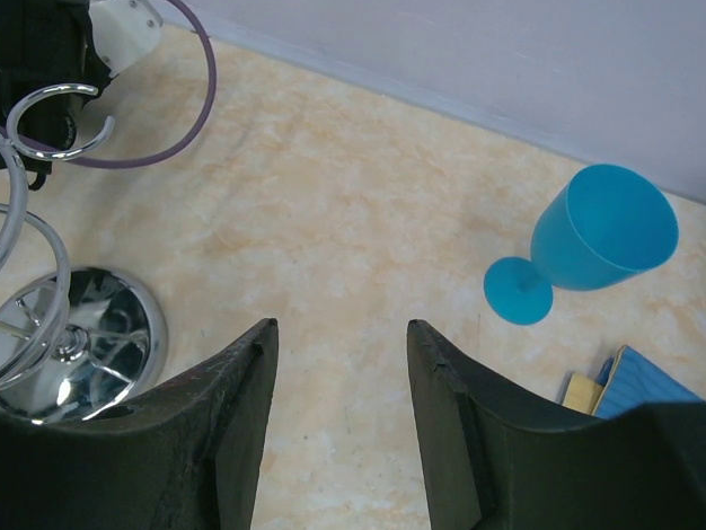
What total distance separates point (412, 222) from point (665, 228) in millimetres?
229

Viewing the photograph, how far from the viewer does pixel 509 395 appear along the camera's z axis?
0.084 meters

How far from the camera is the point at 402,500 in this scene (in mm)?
369

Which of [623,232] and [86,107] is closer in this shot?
[623,232]

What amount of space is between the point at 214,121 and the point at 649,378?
515 millimetres

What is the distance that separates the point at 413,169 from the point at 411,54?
0.136m

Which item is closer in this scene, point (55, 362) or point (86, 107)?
point (55, 362)

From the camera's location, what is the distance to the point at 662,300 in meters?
0.473

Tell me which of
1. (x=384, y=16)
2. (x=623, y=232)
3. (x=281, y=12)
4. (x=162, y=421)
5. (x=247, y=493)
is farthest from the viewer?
(x=281, y=12)

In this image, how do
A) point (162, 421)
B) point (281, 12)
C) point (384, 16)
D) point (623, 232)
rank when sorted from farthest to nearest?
1. point (281, 12)
2. point (384, 16)
3. point (623, 232)
4. point (162, 421)

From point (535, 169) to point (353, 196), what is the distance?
22.3 cm

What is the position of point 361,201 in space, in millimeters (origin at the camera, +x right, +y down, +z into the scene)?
(9, -68, 477)

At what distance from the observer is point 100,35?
378 millimetres

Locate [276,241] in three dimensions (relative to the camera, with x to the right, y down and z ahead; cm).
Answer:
(-7.7, -2.3, 44.7)

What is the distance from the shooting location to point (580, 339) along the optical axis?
1.455 ft

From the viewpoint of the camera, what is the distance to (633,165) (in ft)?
1.766

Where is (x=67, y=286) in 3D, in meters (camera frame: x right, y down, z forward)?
(-0.144, 0.011, 0.221)

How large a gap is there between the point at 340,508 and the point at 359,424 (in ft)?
0.223

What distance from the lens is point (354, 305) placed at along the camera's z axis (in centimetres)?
43.1

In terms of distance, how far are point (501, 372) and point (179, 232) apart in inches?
13.49

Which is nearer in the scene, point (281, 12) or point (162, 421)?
point (162, 421)

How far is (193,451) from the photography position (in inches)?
2.65

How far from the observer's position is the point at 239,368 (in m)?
0.101
